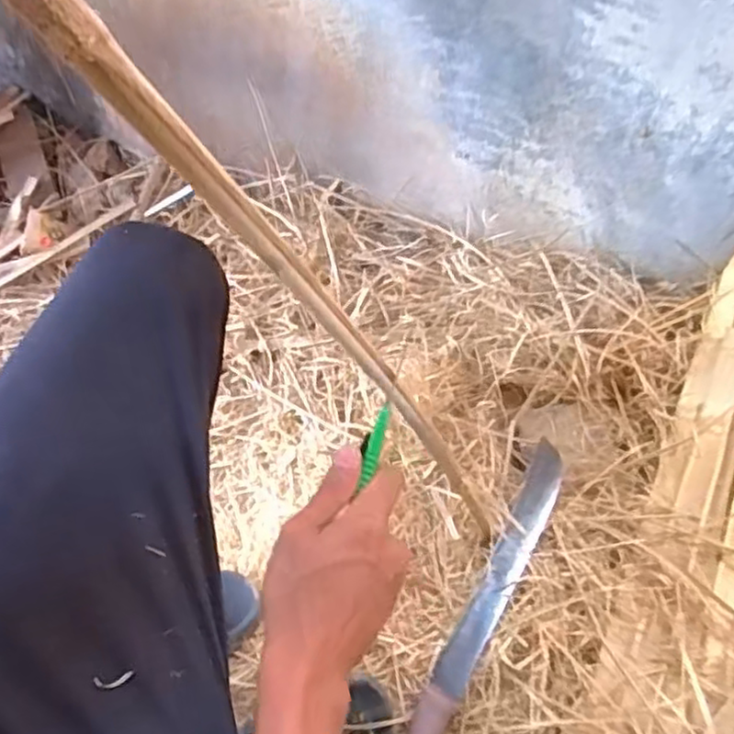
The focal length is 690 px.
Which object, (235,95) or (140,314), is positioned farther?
(235,95)

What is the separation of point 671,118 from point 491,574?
20.32 inches

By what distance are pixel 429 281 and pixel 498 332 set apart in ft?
0.382

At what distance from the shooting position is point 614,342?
0.838m

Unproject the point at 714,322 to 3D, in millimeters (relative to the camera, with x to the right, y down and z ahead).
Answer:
(400, -50, 826)

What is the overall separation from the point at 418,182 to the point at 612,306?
0.305 m

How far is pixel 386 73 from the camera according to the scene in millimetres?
848

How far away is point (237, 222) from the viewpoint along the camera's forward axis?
0.286 m

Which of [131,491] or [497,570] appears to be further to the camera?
[497,570]

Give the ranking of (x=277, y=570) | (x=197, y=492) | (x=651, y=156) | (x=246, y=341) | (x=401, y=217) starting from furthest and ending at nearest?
(x=401, y=217)
(x=246, y=341)
(x=651, y=156)
(x=197, y=492)
(x=277, y=570)

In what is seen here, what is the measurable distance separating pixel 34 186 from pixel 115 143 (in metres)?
0.154

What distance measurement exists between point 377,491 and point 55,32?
0.289m

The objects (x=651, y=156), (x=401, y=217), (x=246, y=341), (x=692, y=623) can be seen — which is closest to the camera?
(x=692, y=623)

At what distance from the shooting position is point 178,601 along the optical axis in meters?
0.389

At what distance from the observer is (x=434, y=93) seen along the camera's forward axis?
0.845m

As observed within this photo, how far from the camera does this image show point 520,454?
0.804m

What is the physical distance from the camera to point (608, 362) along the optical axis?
846 millimetres

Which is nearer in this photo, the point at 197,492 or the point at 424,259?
the point at 197,492

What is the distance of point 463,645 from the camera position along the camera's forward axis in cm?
68.1

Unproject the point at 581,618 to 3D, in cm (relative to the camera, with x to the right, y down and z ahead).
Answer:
(20.2, 23.9, 66.0)

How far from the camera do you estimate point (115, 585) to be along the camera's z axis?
381mm

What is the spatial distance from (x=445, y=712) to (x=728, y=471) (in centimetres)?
37.1

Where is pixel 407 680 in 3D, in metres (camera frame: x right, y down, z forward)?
(0.039, 0.307, 0.672)
